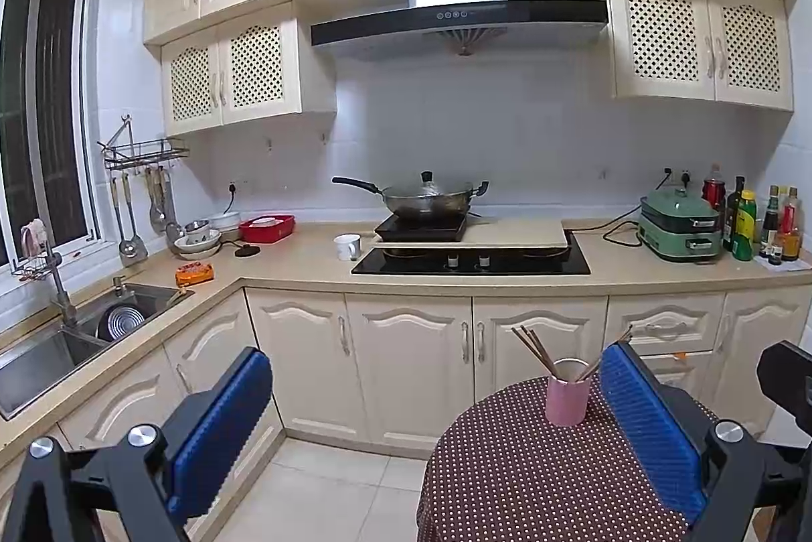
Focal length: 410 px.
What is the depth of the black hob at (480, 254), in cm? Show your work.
Actual span ~ 75.5 cm
Edge pixels: (364, 256), (581, 253)
Apparent span = sqrt((581 - 364)**2 + (256 - 253)**2) = 217 px
Depth = focal length * actual span / apparent span = 410 * 75.5 / 217 = 142.6 cm
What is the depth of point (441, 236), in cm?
130.0
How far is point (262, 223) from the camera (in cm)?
175.4
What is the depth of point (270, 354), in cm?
140.8
